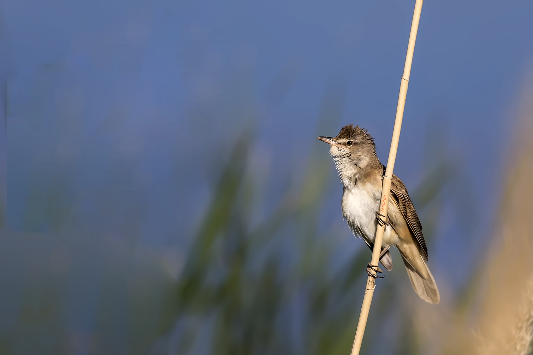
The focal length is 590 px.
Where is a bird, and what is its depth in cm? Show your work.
Location: (367, 204)
Opposite edges: (339, 132), (433, 301)
Apparent span = √((433 - 339)² + (301 - 132)²) = 193 px
Real span ≈ 17.5 cm
Depth = focal length · real span / apparent span = 590 · 17.5 / 193 = 53.5 cm
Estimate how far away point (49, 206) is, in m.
0.529
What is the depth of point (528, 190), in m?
0.423
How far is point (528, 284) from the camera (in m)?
0.415
